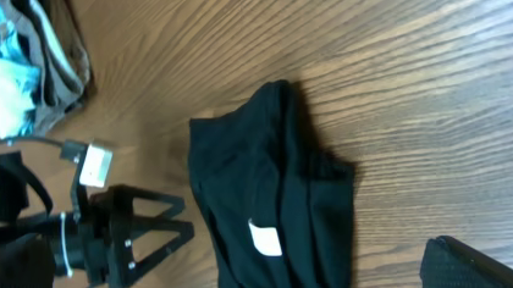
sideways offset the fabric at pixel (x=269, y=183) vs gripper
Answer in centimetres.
right 2.5 cm

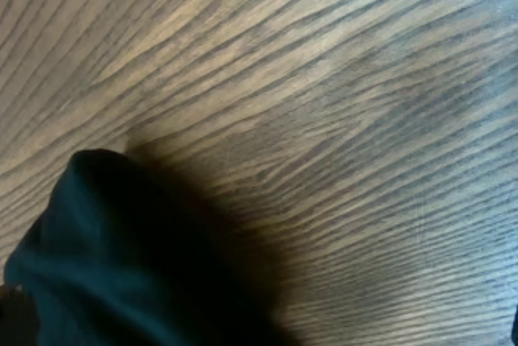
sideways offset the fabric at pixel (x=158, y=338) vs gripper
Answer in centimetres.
left 4.4 cm

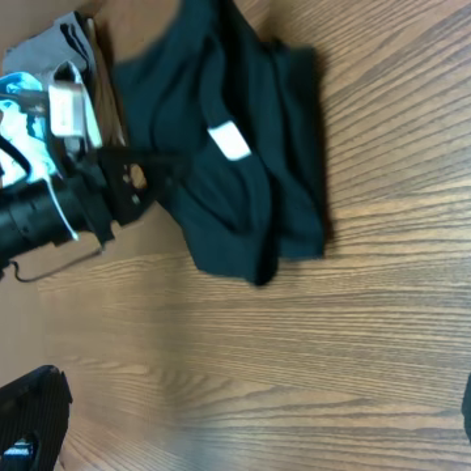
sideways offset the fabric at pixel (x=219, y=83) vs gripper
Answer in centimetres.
left 4.1 cm

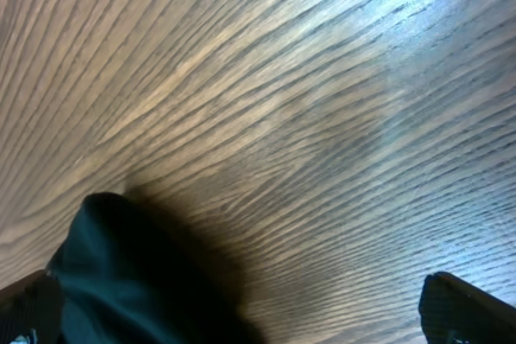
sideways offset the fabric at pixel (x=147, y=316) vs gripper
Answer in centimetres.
left 4.7 cm

